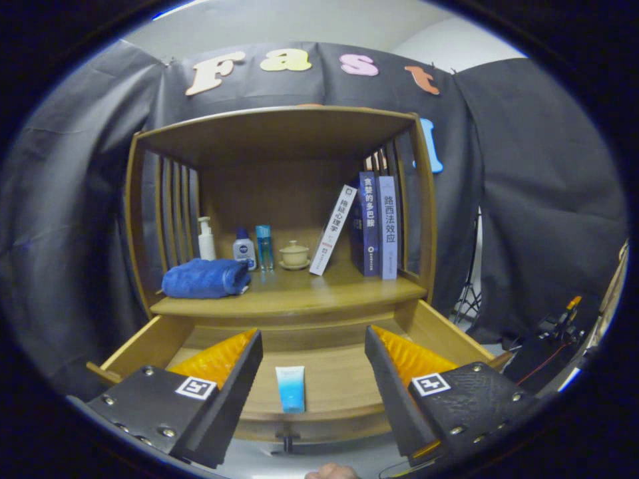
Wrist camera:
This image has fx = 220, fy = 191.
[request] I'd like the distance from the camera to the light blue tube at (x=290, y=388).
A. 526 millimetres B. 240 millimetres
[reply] B
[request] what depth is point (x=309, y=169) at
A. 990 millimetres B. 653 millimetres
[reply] B
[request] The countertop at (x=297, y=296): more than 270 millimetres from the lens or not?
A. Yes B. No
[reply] A
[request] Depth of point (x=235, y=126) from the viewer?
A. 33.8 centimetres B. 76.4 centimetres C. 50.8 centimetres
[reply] A
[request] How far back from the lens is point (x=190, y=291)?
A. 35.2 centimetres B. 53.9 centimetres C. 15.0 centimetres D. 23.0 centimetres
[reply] A
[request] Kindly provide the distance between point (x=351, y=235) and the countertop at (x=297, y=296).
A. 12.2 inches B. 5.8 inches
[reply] A
